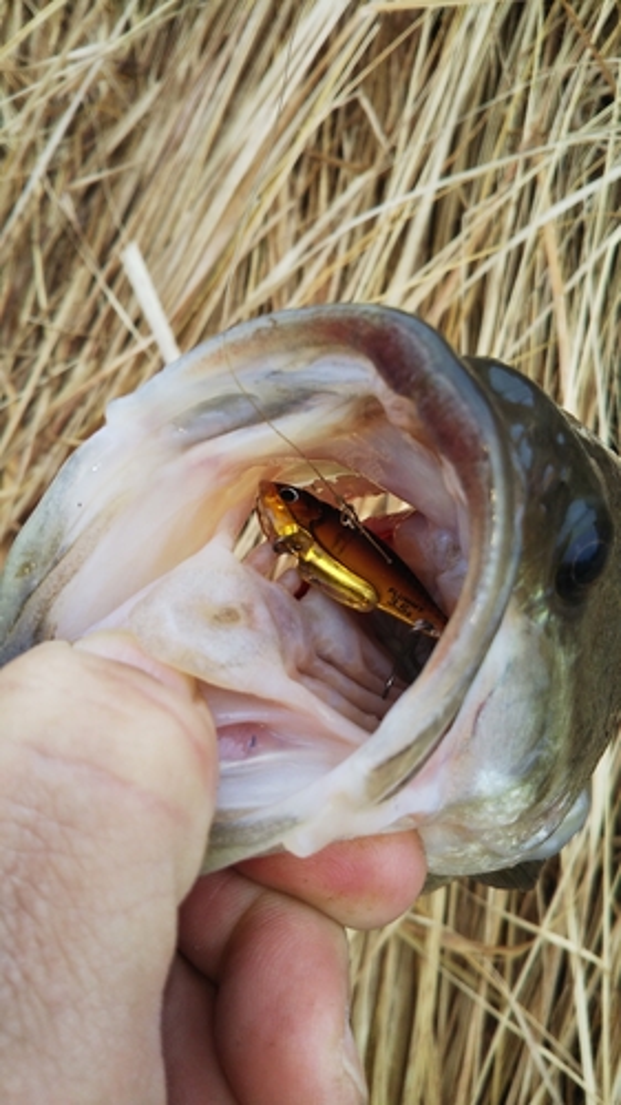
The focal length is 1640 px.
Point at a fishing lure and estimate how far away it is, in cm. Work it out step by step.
Position in the image: (343, 558)
Edges: (259, 493), (443, 628)
Size in pixels = √((443 − 259)² + (628 − 493)²) = 228 px
Real size ≈ 5.0 cm
Depth = focal length × real size ÷ size in pixels = 1640 × 5.0 ÷ 228 = 36.0 cm
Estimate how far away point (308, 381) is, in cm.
32.8
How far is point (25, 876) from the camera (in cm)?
29.2
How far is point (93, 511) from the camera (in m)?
0.344
